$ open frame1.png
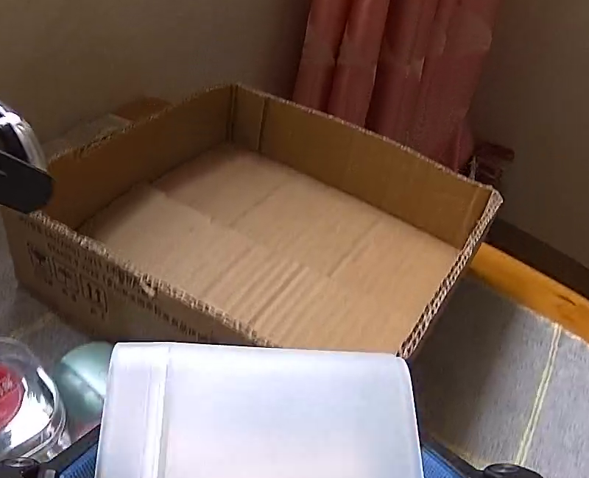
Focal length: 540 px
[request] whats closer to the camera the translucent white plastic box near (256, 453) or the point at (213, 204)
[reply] translucent white plastic box near (256, 453)
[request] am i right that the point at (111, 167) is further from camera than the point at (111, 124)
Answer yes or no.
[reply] No
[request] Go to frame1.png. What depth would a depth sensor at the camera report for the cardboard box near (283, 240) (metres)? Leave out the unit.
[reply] 0.409
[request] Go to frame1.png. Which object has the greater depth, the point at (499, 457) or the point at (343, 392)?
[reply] point at (499, 457)
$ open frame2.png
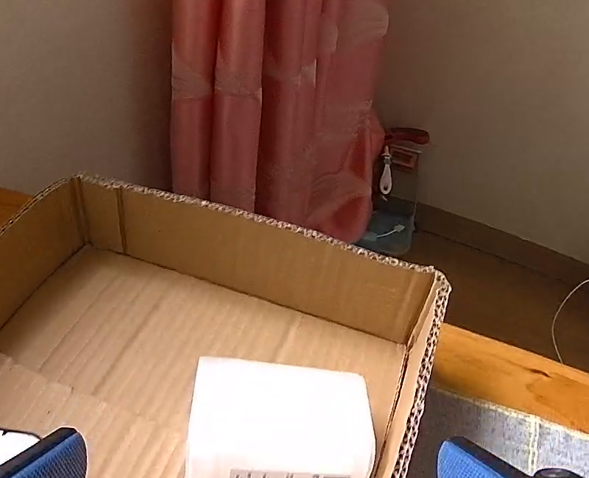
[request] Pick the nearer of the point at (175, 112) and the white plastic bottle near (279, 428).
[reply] white plastic bottle near (279, 428)
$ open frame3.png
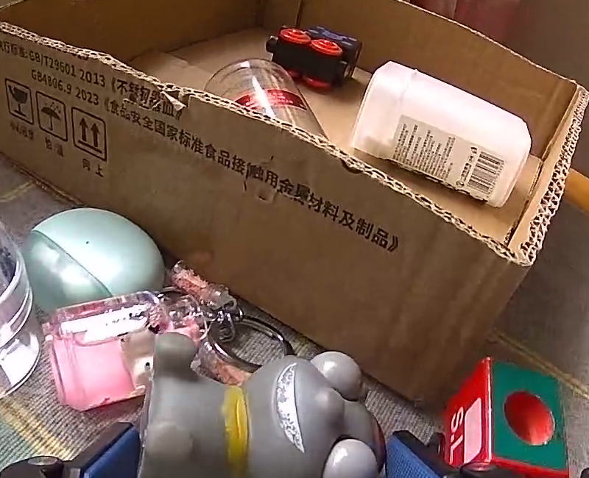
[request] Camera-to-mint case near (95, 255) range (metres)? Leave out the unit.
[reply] 0.191
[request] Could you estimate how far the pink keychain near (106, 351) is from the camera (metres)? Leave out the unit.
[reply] 0.158
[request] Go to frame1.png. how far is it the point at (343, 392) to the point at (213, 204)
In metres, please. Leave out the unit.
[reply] 0.320
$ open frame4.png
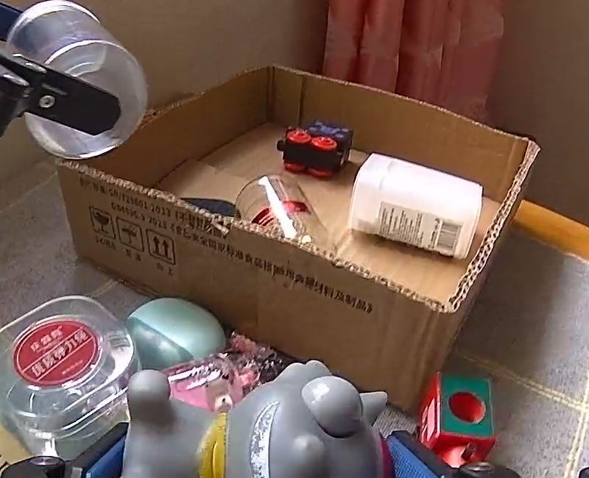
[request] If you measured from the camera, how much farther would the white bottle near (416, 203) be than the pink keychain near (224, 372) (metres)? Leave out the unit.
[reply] 0.085
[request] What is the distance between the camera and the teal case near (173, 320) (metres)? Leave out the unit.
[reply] 0.296
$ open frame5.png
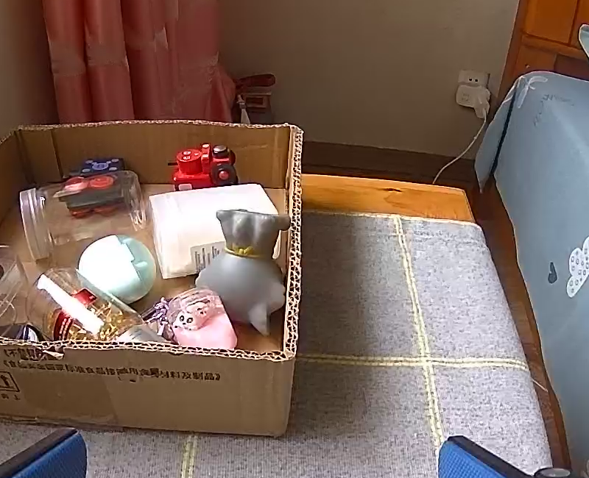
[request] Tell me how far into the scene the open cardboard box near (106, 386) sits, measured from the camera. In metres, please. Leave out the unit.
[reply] 0.270
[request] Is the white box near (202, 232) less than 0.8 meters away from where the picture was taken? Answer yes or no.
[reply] Yes
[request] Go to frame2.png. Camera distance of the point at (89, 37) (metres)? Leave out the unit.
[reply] 0.534
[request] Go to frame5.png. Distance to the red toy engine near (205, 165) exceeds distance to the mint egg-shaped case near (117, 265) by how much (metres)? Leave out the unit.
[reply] 0.072
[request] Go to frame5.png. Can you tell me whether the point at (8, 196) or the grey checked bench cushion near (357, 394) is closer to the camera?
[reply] grey checked bench cushion near (357, 394)
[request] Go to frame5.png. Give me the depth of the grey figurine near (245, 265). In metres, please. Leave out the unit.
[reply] 0.329
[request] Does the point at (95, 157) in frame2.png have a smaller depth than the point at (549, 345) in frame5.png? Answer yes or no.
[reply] Yes
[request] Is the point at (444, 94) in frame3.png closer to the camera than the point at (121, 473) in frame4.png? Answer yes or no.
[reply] No
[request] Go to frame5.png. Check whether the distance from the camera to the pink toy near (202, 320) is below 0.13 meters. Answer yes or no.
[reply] No
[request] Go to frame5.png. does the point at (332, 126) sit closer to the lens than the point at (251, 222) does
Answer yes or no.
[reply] No
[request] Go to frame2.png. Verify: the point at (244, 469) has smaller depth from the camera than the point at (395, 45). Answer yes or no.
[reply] Yes
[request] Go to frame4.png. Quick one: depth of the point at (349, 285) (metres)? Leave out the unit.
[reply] 0.253
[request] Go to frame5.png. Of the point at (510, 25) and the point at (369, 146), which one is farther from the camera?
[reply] point at (369, 146)
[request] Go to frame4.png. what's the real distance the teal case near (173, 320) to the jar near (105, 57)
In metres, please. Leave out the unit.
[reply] 0.151
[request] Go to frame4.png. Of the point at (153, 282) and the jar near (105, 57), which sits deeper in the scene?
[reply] point at (153, 282)
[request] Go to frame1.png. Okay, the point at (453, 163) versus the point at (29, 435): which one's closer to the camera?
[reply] point at (29, 435)
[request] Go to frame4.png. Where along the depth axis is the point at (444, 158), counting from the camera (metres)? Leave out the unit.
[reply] 0.459
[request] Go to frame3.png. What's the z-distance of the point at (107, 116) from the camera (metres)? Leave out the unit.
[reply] 0.196
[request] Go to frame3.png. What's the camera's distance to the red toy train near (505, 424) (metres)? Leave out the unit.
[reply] 0.136
